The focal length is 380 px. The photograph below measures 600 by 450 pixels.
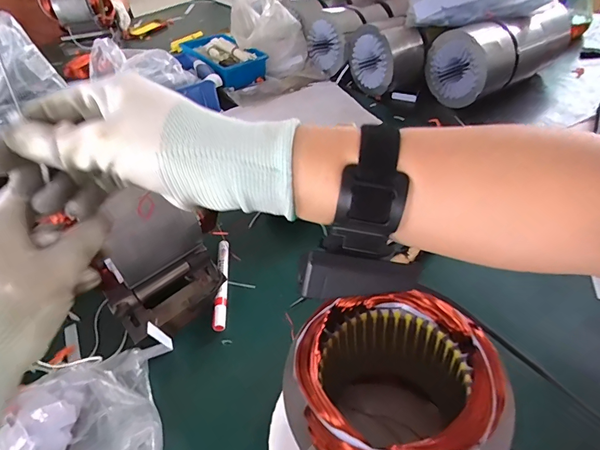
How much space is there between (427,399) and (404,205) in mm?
268

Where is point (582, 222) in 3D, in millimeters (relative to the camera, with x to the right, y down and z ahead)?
(142, -1, 192)

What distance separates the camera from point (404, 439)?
0.359 metres

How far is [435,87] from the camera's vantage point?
90.8 centimetres

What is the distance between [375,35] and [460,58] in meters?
0.191

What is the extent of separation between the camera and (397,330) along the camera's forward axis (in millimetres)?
323

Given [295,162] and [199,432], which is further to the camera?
[199,432]

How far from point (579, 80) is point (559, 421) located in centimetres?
99.4

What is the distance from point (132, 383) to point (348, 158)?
372mm

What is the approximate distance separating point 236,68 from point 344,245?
826 mm

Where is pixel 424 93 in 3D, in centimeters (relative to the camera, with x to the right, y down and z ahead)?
(30.4, -32.3, 93.7)

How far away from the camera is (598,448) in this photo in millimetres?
334

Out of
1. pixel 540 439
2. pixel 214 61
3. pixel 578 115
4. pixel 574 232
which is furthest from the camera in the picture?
pixel 214 61

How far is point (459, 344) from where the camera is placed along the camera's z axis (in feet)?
0.919

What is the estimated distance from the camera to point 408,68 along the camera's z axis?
35.34 inches

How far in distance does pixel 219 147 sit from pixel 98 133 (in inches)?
2.48

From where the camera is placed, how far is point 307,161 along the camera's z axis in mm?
201

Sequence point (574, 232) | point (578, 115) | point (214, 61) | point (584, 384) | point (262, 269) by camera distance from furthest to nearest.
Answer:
1. point (214, 61)
2. point (578, 115)
3. point (262, 269)
4. point (584, 384)
5. point (574, 232)

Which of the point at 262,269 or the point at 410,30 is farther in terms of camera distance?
the point at 410,30

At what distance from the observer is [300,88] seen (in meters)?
0.996

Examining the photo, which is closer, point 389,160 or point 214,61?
point 389,160

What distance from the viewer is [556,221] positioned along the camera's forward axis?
0.198m

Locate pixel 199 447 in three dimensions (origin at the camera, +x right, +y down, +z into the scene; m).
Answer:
(-0.107, 0.238, 0.409)
